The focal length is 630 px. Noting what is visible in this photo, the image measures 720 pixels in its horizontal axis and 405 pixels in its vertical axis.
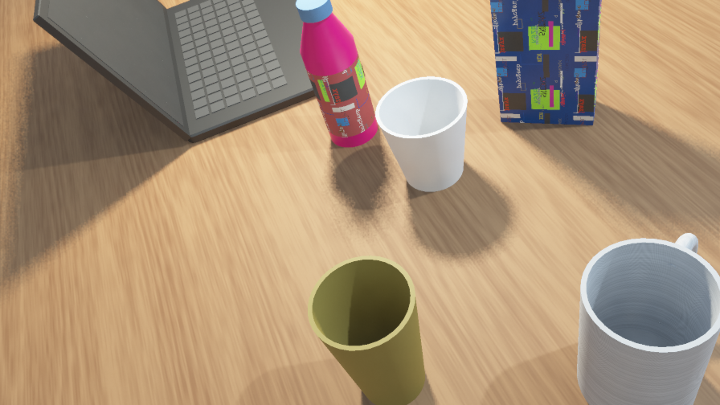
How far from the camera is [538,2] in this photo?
509 millimetres

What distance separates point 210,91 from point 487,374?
0.475m

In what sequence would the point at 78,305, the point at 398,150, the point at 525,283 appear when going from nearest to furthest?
1. the point at 525,283
2. the point at 398,150
3. the point at 78,305

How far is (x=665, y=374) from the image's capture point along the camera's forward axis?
345 mm

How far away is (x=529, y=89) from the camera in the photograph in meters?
0.578

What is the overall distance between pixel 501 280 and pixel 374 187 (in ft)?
0.522

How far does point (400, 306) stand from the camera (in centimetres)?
43.3

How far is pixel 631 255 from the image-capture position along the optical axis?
38.2cm

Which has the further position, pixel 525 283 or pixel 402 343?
pixel 525 283

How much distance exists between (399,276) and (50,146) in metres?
0.560

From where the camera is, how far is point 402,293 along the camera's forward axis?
41.6 cm

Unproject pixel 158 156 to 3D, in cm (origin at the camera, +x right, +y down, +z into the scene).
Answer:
(-22.7, -5.2, 71.0)

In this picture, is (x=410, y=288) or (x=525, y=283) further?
(x=525, y=283)

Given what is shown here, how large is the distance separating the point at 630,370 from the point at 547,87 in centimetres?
29.6

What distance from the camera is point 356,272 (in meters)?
0.420

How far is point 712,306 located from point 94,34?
59.8cm

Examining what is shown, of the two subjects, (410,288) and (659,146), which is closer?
(410,288)

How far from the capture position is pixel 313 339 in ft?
1.658

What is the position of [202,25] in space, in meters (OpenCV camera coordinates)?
(-0.214, -0.241, 0.858)

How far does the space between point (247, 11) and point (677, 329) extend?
664 millimetres

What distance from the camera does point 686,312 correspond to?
39.5 cm

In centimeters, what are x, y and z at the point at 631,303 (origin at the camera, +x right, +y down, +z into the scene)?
(18.1, 6.7, 42.1)

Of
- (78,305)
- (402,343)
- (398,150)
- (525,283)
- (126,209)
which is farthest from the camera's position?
(126,209)
